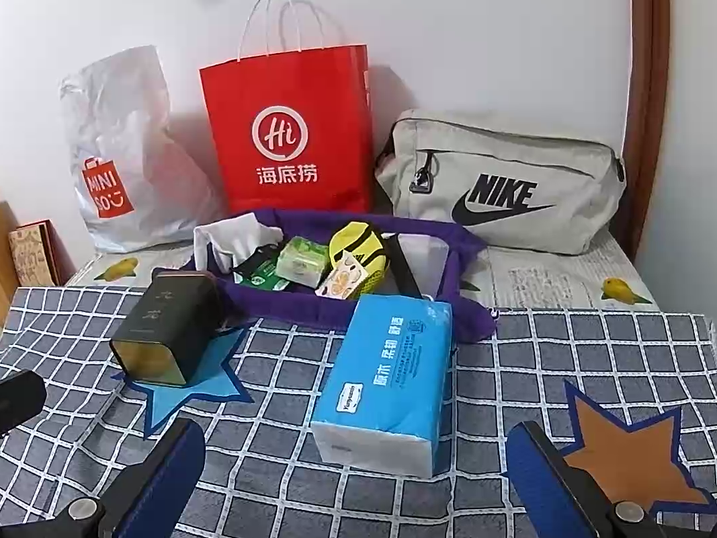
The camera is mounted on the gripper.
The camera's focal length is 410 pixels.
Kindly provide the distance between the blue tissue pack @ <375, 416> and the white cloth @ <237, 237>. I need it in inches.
Estimated: 13.7 inches.
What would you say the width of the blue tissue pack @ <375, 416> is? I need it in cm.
8.7 centimetres, roughly.
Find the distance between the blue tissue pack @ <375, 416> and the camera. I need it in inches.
Around 11.1 inches.
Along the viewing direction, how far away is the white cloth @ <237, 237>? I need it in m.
The camera is 0.533 metres from the white cloth @ <237, 237>.
